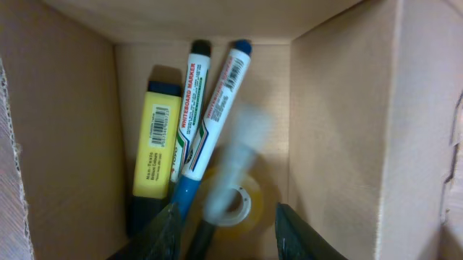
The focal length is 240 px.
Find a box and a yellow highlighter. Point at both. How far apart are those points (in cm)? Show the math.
Box: at (354, 78), depth ≈ 10.9 cm
Yellow highlighter: at (163, 100), depth ≈ 16.1 cm
Difference across the image ≈ 10.4 cm
Depth difference = 16.1 − 10.9 = 5.2 cm
Distance = √(difference across the image² + depth difference²) = √(10.4² + 5.2²) = 11.6 cm
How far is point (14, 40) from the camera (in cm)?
7.6
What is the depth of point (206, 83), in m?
0.168
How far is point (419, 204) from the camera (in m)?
0.130
